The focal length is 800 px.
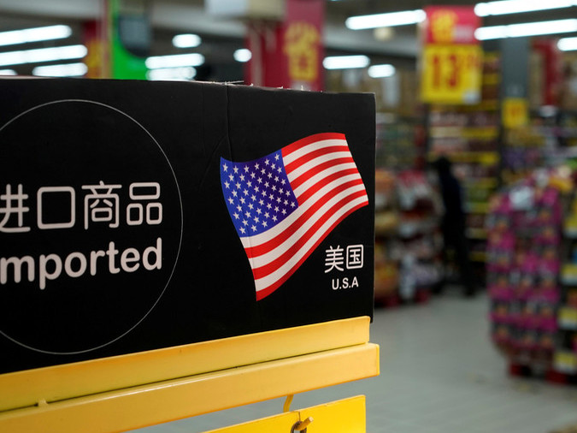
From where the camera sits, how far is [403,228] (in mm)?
9776

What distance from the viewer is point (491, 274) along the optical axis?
6.30 m

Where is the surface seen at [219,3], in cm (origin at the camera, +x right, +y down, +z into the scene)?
(-78, -239, 908)

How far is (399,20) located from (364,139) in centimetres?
1776

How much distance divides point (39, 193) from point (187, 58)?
22.4 m

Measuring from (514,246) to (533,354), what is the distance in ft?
2.75

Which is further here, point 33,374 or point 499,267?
point 499,267

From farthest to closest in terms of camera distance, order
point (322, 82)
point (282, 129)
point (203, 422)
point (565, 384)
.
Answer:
point (322, 82) > point (565, 384) > point (203, 422) > point (282, 129)

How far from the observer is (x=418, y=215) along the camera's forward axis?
10203 millimetres

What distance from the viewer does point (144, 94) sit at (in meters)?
1.23

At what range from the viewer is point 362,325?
1522 mm

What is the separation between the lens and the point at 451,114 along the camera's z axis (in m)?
11.6

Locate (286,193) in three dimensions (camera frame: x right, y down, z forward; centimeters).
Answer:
(0, -4, 141)

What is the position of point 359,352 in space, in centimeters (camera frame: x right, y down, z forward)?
(13, 26, 151)

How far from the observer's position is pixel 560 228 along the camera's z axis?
5926 millimetres

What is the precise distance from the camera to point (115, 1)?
9.90 meters

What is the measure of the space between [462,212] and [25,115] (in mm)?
9354

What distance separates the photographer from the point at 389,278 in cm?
946

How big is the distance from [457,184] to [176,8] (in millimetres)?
8702

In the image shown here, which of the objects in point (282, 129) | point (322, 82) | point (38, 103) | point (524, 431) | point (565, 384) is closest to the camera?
point (38, 103)

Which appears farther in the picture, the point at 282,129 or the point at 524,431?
the point at 524,431

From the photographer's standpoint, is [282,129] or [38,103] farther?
[282,129]

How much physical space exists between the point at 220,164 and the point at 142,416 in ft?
1.36
